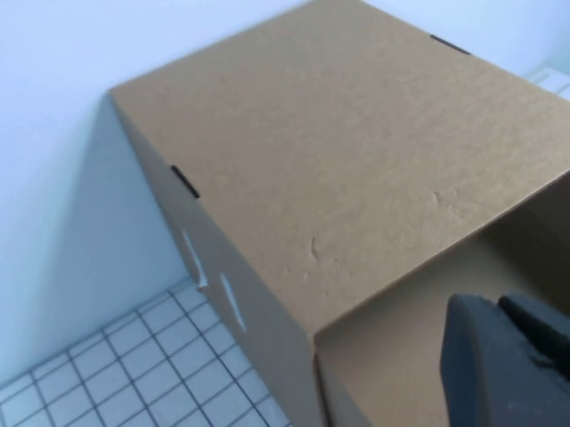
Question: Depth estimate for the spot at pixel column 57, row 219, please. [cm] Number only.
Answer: 56.6

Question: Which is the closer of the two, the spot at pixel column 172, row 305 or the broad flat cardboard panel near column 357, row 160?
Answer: broad flat cardboard panel near column 357, row 160

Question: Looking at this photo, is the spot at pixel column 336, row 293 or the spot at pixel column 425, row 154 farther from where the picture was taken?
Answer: spot at pixel column 425, row 154

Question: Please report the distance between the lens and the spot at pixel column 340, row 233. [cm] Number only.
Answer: 34.7

